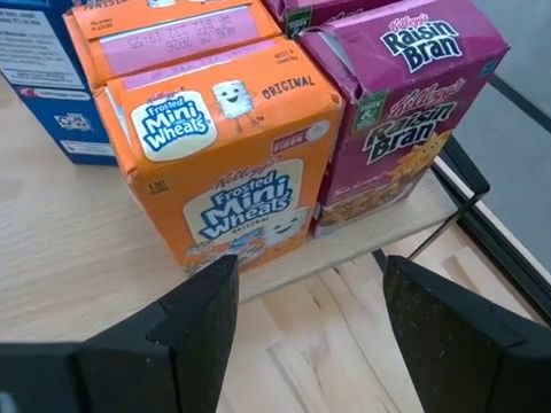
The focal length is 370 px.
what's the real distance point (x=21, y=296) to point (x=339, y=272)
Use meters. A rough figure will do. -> 0.27 m
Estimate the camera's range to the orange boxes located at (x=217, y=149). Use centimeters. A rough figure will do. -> 12 cm
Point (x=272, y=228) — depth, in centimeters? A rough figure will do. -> 19 cm
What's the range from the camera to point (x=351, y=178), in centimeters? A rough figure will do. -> 18 cm
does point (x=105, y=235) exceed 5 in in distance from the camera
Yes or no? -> yes
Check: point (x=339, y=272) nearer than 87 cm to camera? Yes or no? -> yes
